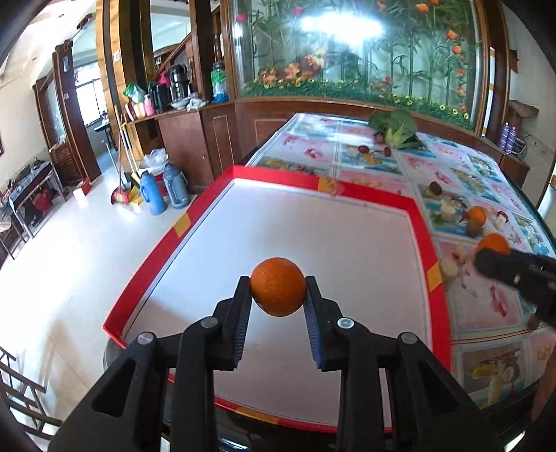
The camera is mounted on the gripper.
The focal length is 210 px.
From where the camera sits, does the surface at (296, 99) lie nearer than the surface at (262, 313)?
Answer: no
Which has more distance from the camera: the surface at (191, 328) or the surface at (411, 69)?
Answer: I think the surface at (411, 69).
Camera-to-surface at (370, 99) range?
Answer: Roughly 1.091 metres.
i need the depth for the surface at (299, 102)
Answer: Around 1.170 metres.
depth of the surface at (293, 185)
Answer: Around 0.287 metres.
